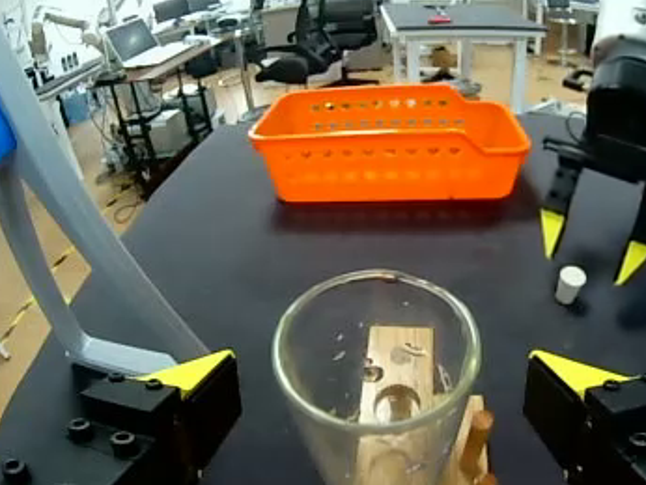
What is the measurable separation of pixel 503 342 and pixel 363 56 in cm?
384.1

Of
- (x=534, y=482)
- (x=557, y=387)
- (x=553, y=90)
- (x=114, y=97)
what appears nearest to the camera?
(x=557, y=387)

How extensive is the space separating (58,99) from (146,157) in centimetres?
285.7

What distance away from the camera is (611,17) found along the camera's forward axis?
0.237 metres

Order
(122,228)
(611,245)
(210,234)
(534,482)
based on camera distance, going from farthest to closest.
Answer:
1. (122,228)
2. (210,234)
3. (611,245)
4. (534,482)

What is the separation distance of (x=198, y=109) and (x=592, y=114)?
8.855 feet

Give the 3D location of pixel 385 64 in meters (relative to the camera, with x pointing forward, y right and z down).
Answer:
(3.630, 0.591, -1.775)

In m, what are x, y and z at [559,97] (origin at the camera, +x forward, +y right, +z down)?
(2.585, 1.853, -1.142)

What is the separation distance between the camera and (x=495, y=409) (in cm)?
22.3

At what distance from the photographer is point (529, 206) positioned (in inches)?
15.08

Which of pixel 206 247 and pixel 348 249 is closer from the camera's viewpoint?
pixel 348 249

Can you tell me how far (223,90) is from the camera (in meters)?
3.652

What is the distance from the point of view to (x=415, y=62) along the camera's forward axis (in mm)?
1557

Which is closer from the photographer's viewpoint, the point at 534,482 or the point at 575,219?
the point at 534,482

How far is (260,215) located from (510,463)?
0.346 m

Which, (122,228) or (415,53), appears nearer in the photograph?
(415,53)

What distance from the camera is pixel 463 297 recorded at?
12.02 inches

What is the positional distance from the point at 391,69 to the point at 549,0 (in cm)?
200.1

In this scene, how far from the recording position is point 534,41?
12.585 ft

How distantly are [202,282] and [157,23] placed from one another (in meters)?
6.119

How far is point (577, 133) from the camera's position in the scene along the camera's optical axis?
503 mm

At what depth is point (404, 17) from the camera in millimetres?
1672

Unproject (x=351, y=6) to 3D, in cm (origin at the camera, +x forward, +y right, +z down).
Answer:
(270.3, 17.7, -184.2)
